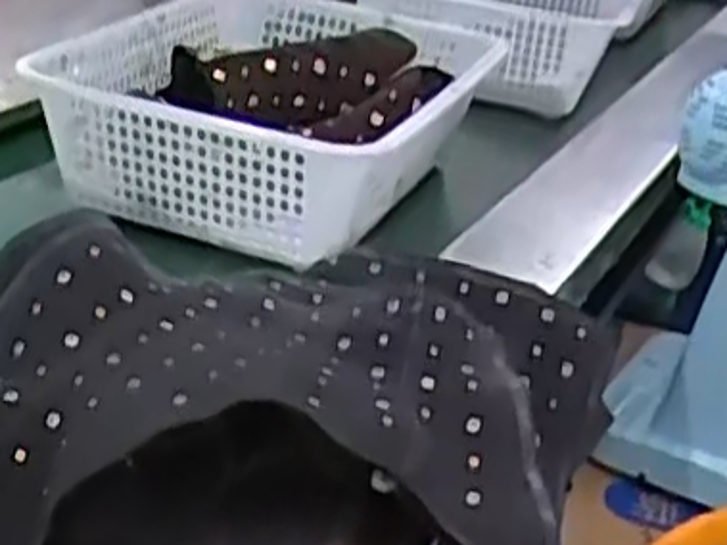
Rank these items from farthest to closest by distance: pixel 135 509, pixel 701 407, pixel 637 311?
pixel 637 311, pixel 701 407, pixel 135 509

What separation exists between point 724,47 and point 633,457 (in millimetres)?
832

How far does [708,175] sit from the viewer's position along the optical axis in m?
1.048

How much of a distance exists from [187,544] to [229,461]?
68 mm

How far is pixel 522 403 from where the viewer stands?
630 millimetres

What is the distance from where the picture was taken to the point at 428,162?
104.4cm

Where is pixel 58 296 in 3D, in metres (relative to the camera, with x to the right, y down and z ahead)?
(-0.159, 0.012, 0.617)

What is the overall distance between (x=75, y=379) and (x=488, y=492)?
0.209m

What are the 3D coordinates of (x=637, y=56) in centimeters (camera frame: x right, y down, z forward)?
(37.7, -29.8, 171.5)

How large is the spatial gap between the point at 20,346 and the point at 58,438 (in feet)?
0.254

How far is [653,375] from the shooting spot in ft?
4.020

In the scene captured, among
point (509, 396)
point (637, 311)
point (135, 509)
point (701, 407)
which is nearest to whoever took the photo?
point (135, 509)

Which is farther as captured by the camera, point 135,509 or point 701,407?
point 701,407

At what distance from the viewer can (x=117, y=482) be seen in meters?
0.557

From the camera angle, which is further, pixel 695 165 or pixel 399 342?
pixel 695 165

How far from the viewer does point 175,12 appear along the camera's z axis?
40.70 inches

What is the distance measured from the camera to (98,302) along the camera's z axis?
61.4cm

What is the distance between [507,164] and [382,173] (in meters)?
0.449

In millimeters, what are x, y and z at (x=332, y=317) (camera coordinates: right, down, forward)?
(-17, 25, 669)

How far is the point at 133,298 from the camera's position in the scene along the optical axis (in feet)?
2.052

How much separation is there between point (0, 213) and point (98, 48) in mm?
152

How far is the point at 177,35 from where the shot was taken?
101.9cm

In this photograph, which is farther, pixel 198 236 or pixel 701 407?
pixel 701 407
